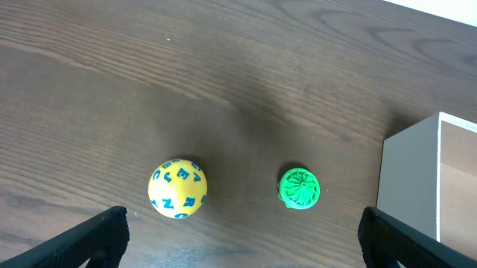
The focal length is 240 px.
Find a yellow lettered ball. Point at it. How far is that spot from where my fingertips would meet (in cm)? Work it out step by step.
Where the fingertips would meet: at (237, 220), depth ≈ 9.5 cm
Yellow lettered ball: at (177, 182), depth ≈ 25.3 cm
Forward = object depth - fingertip depth = 25.3 - 9.5 = 15.8 cm
Right of the fingertips ≈ -6.4 cm
Down from the fingertips ≈ 1.7 cm
Straight-line distance = sqrt(forward^2 + right^2 + down^2) = sqrt(15.8^2 + (-6.4)^2 + 1.7^2) = 17.1 cm
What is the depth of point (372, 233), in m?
0.088
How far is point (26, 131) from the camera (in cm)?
31.6
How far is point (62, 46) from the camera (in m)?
0.371
